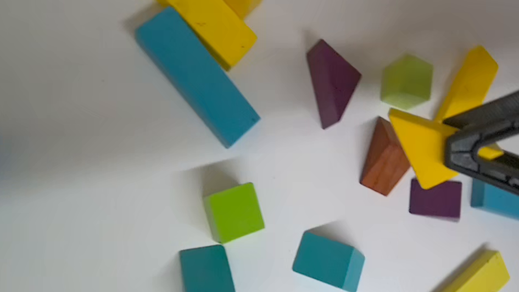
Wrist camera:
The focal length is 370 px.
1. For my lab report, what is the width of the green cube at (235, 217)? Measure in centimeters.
3.1 centimeters
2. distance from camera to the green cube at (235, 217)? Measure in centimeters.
23.0 centimeters
